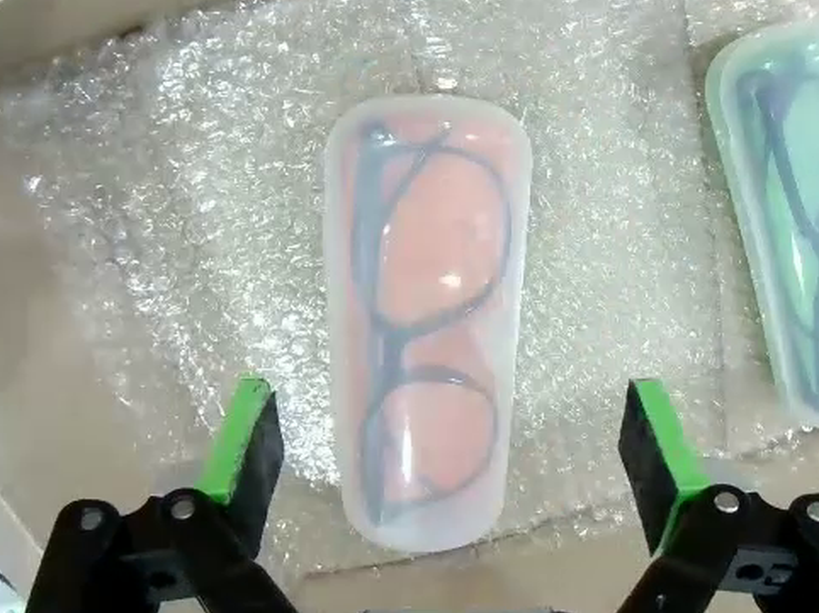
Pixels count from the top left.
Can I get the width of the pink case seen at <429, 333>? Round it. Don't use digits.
Seven centimetres.
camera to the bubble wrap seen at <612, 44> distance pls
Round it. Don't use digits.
Nineteen centimetres.
